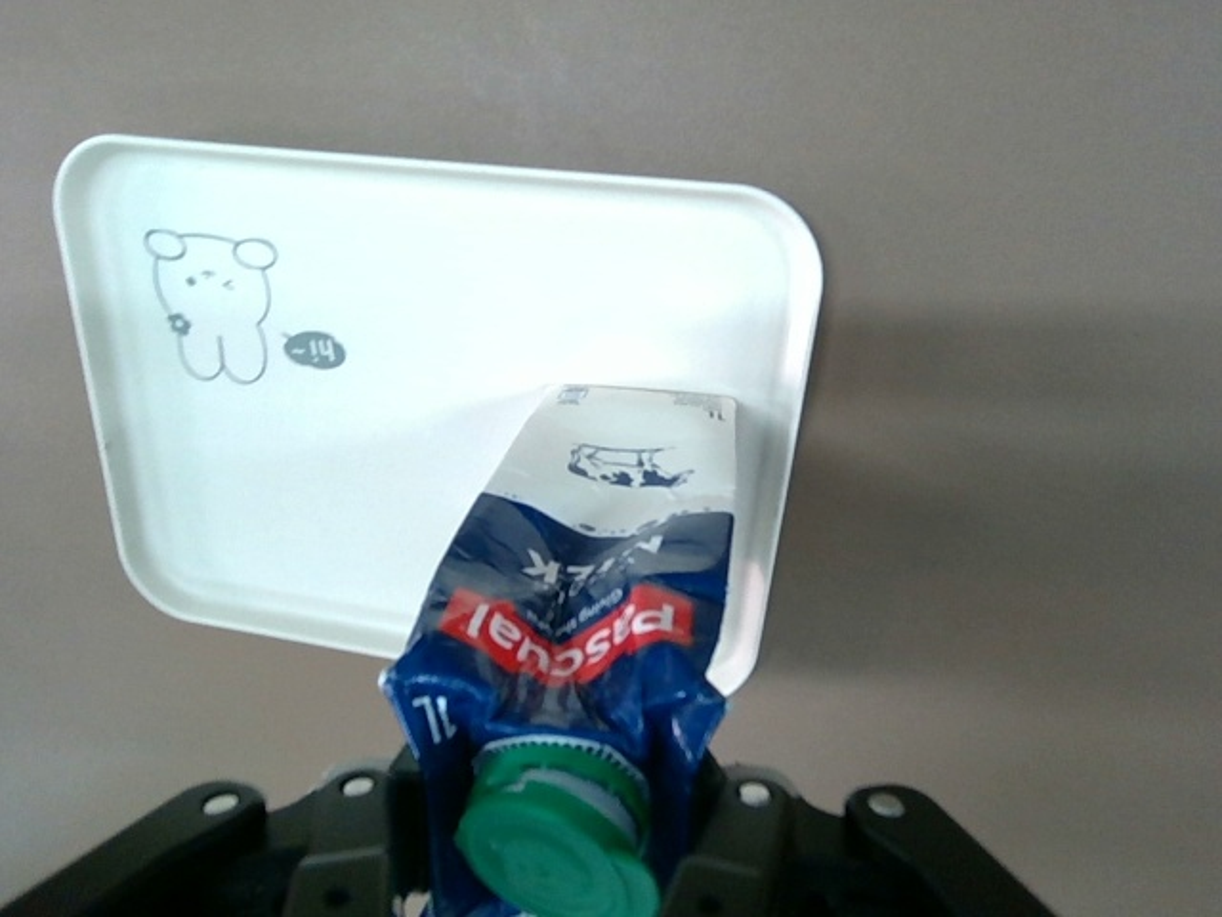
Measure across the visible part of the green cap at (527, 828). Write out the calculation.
True size ≈ 2.8 cm
Opposite edges: (459, 828), (646, 828)
Apparent size = 646 - 459 = 187 px
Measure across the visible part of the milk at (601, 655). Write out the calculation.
True size ≈ 5.1 cm
Opposite edges: (407, 645), (710, 662)
Apparent size = √((710 - 407)² + (662 - 645)²) = 303 px
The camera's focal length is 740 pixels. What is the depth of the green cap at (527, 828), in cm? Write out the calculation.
Distance = focal length × true size / apparent size = 740 × 2.8 / 187 = 11.1 cm
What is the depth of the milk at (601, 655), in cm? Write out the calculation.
Distance = focal length × true size / apparent size = 740 × 5.1 / 303 = 12.5 cm
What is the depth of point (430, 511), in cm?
32.8
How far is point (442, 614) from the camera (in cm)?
13.0
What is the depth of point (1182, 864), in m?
0.329
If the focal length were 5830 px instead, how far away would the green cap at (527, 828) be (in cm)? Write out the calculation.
Distance = focal length × true size / apparent size = 5830 × 2.8 / 187 = 87.3 cm
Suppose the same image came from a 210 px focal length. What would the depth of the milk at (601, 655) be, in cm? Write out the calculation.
Distance = focal length × true size / apparent size = 210 × 5.1 / 303 = 3.5 cm
